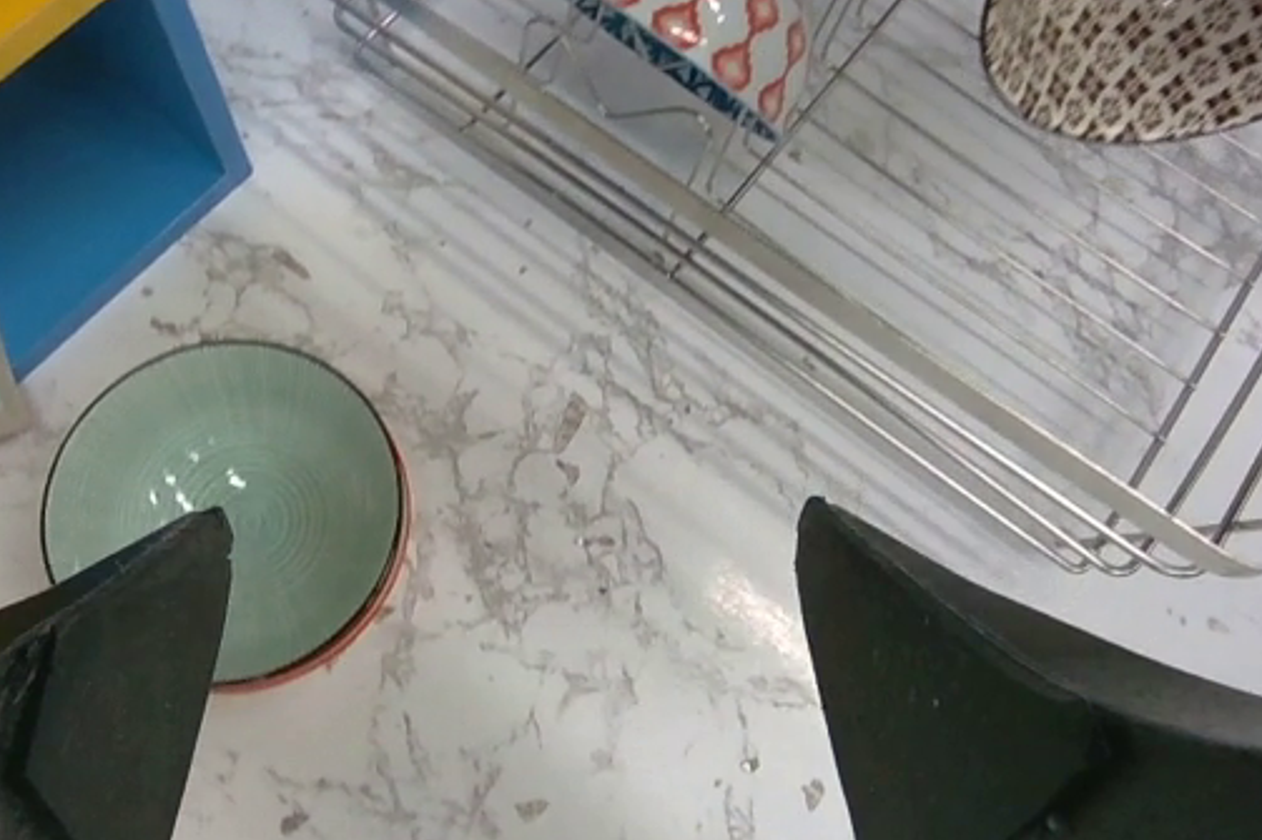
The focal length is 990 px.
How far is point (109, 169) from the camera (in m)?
0.42
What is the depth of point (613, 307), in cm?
42.2
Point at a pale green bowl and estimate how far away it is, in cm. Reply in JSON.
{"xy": [252, 430], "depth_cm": 35.4}
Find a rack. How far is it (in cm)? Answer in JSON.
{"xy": [1062, 327], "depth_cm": 42.9}
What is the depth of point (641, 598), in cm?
38.3
